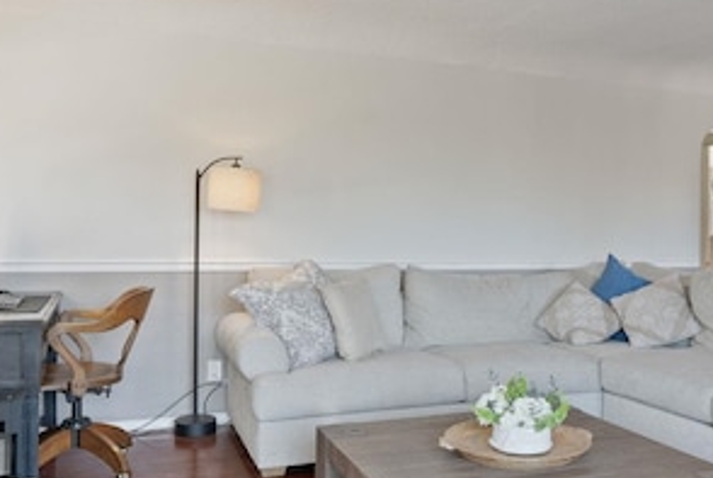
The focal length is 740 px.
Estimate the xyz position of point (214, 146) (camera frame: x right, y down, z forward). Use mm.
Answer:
(-810, -542, 4438)

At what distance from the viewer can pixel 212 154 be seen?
4436 millimetres

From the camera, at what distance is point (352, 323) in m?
3.68

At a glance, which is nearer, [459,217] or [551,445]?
[551,445]

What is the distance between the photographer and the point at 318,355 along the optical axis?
3593 millimetres

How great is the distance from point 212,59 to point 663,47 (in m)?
2.85

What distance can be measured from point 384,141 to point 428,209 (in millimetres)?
530

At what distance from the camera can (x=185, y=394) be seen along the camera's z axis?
14.4 ft

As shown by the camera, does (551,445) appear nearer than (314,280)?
Yes

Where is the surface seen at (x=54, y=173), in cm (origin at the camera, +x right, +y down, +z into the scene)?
(-160, -36, 417)

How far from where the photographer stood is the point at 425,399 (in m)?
3.58

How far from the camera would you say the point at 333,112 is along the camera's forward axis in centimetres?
466

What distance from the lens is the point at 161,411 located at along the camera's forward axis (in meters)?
4.35

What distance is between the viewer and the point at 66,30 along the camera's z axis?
418cm

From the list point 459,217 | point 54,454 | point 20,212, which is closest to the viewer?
point 54,454

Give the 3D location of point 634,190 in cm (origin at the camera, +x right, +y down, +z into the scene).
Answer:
(208, -36, 535)

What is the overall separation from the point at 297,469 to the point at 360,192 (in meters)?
1.83

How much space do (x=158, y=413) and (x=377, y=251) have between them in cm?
160

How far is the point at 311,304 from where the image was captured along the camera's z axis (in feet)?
12.2

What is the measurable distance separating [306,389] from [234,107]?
1867 millimetres

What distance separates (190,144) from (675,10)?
284cm

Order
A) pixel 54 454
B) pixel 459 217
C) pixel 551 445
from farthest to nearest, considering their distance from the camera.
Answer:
pixel 459 217 > pixel 54 454 > pixel 551 445
